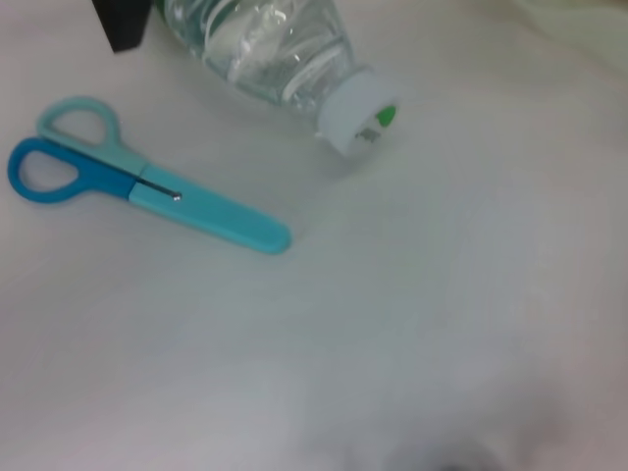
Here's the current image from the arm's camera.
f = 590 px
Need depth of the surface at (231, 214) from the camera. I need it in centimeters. About 24.8 cm from the camera.
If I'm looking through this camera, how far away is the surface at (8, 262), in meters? Approximately 0.245 m.
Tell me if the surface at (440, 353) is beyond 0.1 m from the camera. yes
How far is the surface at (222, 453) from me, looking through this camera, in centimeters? That's 22.0 cm.
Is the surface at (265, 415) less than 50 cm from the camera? yes
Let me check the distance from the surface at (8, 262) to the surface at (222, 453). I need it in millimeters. About 117 mm.
